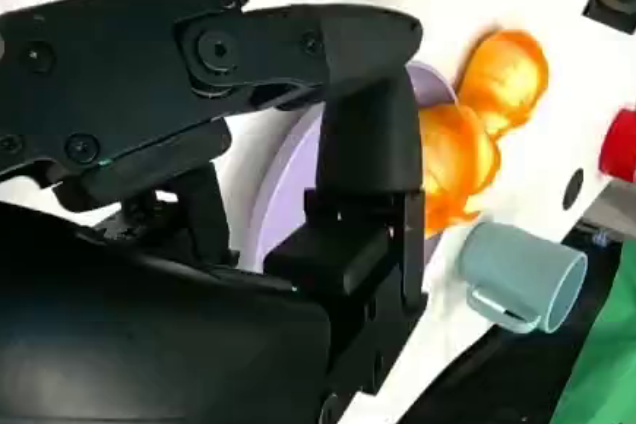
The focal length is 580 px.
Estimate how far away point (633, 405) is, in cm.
112.3
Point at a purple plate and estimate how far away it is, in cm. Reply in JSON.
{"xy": [268, 203], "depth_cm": 28.0}
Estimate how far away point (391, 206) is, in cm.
11.9
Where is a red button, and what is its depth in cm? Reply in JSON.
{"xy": [629, 144], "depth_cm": 73.5}
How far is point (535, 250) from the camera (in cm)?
50.0
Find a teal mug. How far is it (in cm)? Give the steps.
Pixel: (521, 277)
Opposite edges: (455, 257), (575, 302)
Span in the image = √((575 − 455)² + (302 − 257)²) = 128 px
True span ≈ 11.4 cm
Depth = focal length × true span ÷ span in the image = 580 × 11.4 ÷ 128 = 51.7 cm
